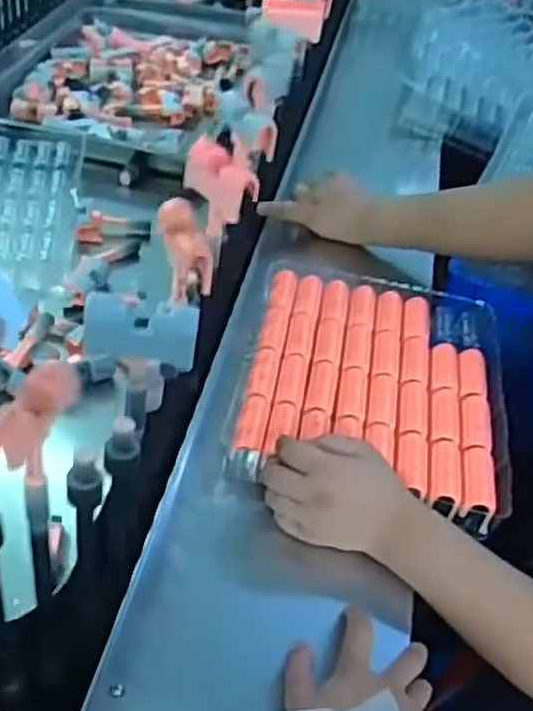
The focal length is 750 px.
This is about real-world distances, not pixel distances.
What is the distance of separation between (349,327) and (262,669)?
46.4 centimetres

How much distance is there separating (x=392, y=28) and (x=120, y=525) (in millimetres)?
1833

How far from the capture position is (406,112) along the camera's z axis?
1554mm

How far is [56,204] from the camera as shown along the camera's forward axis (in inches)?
41.96

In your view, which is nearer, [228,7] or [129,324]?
[129,324]

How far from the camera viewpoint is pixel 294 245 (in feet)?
3.893

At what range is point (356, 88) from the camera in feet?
7.146

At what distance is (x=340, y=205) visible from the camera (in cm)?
114.2

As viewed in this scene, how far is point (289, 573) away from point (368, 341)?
1.120 ft

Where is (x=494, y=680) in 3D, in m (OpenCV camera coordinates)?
(0.203, 0.291, 0.662)

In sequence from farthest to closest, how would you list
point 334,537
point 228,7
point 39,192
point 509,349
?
point 228,7 → point 509,349 → point 39,192 → point 334,537

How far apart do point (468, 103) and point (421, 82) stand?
0.093 meters

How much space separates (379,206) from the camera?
3.761 feet

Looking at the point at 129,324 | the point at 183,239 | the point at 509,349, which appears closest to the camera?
the point at 129,324

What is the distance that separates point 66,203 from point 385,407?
1.773 feet

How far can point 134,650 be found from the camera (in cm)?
55.7

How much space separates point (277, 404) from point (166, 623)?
282mm

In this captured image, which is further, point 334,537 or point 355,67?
point 355,67

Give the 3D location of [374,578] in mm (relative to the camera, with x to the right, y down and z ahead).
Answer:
(96, 201, 665)

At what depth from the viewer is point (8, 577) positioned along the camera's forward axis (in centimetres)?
58.7

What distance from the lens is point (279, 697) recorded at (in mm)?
543

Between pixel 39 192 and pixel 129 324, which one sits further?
pixel 39 192

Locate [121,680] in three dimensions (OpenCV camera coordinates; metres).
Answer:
(-0.110, 0.249, 0.535)
